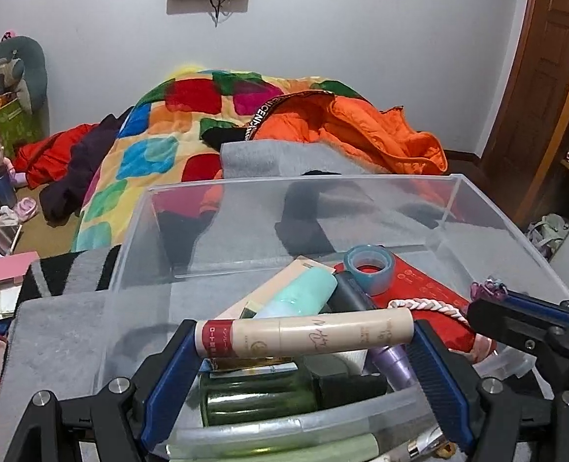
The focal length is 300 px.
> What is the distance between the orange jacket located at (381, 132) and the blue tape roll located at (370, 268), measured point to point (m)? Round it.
About 0.33 m, straight-line.
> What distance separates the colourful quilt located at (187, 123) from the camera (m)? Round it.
It's roughly 0.66 m from the lens.
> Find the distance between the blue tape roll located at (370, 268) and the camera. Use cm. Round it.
22 cm or so.
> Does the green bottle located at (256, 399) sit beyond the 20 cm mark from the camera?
no
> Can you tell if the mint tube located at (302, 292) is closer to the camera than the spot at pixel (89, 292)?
yes
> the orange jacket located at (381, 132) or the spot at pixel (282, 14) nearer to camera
Should be the orange jacket located at (381, 132).
